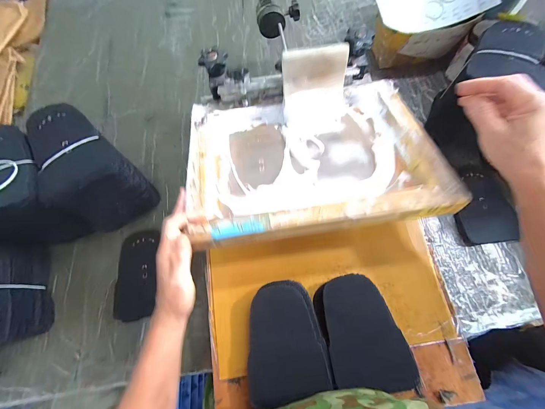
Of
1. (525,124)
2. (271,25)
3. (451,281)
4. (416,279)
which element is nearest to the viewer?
(525,124)

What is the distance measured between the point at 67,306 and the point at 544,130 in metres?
0.707

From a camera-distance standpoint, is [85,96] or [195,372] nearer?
[195,372]

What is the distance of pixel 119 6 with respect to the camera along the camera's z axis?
646 millimetres

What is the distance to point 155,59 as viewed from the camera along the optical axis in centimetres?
59.6

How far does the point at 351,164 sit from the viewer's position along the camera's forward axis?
0.373m

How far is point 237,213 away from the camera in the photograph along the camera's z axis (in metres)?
0.341

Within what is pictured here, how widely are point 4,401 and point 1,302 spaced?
0.582ft

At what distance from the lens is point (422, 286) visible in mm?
360

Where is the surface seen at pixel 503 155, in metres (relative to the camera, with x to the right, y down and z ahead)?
(0.258, -0.055, 0.265)

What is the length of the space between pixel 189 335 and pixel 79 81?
0.635 metres

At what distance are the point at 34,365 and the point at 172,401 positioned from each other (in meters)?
0.279

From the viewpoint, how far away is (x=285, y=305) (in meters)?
0.341

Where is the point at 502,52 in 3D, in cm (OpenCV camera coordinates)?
(35.6, -23.6, 36.8)

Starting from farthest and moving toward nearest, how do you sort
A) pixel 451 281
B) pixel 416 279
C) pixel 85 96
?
1. pixel 85 96
2. pixel 451 281
3. pixel 416 279

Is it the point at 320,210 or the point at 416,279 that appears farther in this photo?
the point at 416,279

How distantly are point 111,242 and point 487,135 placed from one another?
59.0 cm

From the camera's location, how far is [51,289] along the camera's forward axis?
0.418 m

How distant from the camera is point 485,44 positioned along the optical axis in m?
0.391

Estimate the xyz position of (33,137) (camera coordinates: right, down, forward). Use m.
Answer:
(-0.357, -0.101, 0.355)

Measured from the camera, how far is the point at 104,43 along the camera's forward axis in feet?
1.999

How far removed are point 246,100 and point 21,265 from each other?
45.7 cm
